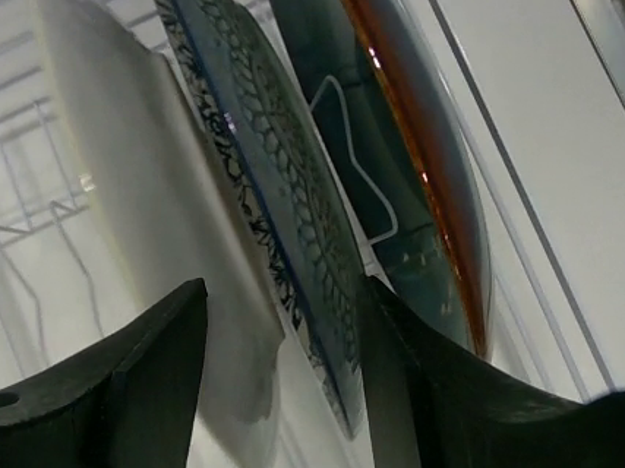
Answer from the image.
the spot at column 621, row 168 camera range (inches) ... 13.5
the spot at column 85, row 63 camera range (inches) ... 5.6
the spot at column 546, row 44 to the spot at column 334, row 189 depth separation (inches) ... 7.1
straight-line distance the spot at column 195, row 243 to the spot at column 271, row 123 (inches) ... 1.4
closest to lens, the spot at column 618, row 125 or the spot at column 271, row 123 ... spot at column 271, row 123
camera-to-spot at column 195, row 243 distance (inches) ... 5.9
